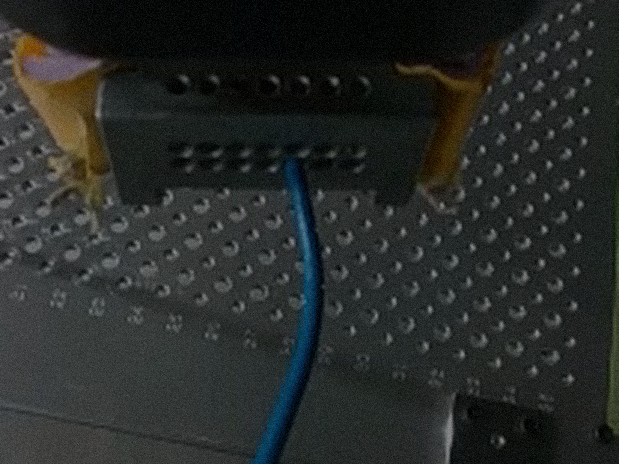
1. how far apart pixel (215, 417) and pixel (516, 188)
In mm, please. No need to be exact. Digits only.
228
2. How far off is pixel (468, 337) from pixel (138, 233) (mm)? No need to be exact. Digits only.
195
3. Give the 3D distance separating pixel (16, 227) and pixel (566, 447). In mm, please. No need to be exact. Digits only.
326
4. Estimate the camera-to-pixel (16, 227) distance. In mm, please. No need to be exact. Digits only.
481
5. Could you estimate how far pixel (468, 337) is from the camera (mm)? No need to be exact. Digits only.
516
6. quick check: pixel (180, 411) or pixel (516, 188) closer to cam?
pixel (180, 411)
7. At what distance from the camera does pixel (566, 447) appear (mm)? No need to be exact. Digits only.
511
